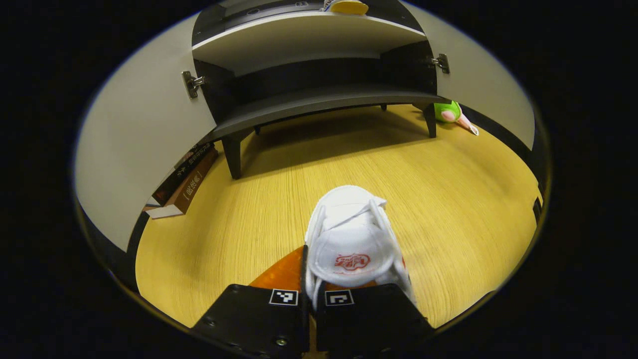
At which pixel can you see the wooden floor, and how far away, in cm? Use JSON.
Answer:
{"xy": [448, 200], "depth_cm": 17.7}

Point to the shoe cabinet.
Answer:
(309, 37)

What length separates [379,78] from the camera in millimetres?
396

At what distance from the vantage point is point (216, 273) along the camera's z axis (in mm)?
157

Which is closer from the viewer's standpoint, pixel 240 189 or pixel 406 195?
pixel 406 195

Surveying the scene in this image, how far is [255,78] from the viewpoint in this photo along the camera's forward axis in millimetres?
360

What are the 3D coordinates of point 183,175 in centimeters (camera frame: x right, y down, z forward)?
(-33.0, -1.4, 28.9)

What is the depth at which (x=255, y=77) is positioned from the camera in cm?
35.9

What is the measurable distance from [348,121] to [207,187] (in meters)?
0.441

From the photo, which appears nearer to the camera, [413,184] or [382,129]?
[413,184]

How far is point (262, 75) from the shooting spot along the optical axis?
1.180ft

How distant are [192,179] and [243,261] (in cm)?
28.3

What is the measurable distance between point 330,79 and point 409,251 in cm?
52.0

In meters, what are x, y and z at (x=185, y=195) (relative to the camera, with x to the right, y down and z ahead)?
(-0.303, 0.038, 0.271)

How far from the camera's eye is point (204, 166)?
0.375 meters

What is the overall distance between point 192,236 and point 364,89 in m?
0.474

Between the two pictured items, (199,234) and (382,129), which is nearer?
(199,234)

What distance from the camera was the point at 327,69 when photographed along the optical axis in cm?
37.6

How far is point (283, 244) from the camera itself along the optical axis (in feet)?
0.620

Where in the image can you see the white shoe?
[351,244]
